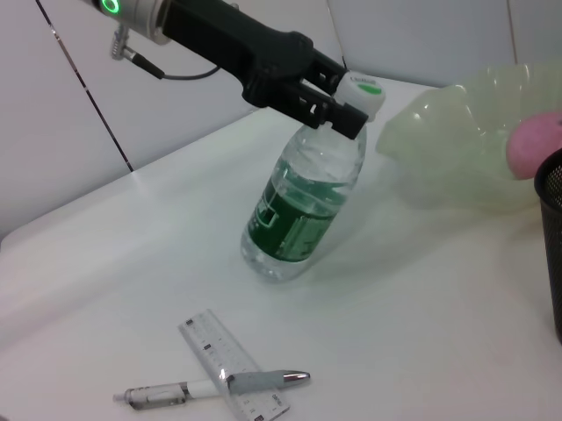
With the spot at pixel (476, 380) set to zero depth, the spot at pixel (357, 260) sits at 135 mm.
With the spot at pixel (317, 167) set to zero depth, the spot at pixel (502, 119) sits at 160 mm.
